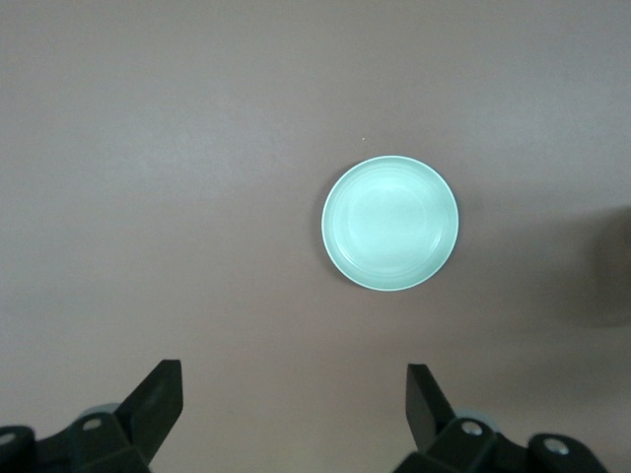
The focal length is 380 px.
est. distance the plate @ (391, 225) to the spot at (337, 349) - 0.199 m
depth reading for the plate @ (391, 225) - 0.536 m
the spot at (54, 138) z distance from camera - 0.538 m
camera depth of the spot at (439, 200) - 0.519 m
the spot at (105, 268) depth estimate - 0.562 m
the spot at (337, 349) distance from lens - 0.565 m
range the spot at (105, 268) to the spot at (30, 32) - 0.336 m
